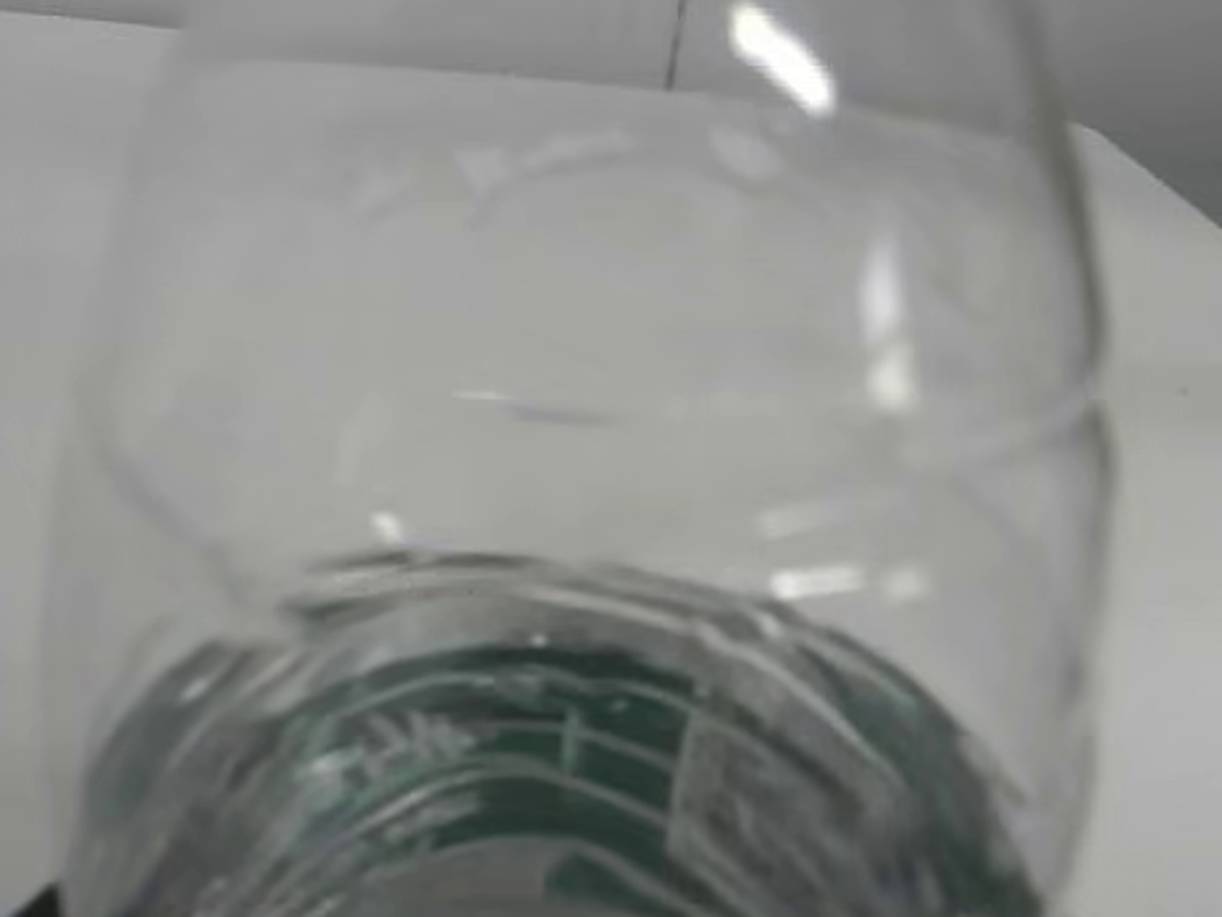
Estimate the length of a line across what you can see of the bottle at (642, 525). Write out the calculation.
Real span: about 24.2 cm
Edges: (69, 525), (1105, 525)
Span in the image = 1105 - 69 = 1036 px
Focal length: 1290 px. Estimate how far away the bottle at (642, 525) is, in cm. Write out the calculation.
Distance = focal length * real span / span in the image = 1290 * 24.2 / 1036 = 30.1 cm
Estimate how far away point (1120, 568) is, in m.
0.297
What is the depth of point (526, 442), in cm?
32.6
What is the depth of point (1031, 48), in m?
0.625
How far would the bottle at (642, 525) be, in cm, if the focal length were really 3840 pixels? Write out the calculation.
Distance = focal length * real span / span in the image = 3840 * 24.2 / 1036 = 89.7 cm
